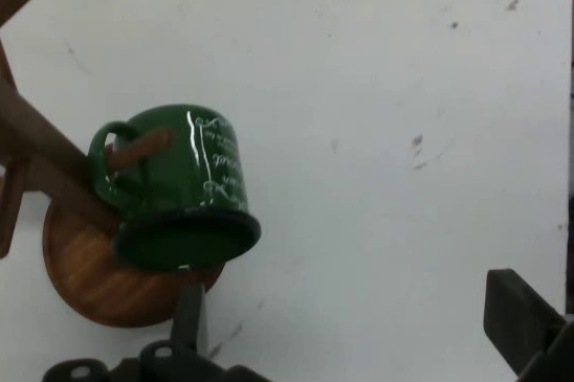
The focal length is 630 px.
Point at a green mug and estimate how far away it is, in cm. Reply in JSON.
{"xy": [181, 203], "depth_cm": 34.4}
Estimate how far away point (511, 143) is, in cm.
46.6
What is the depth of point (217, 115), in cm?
38.6
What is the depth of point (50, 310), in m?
0.47
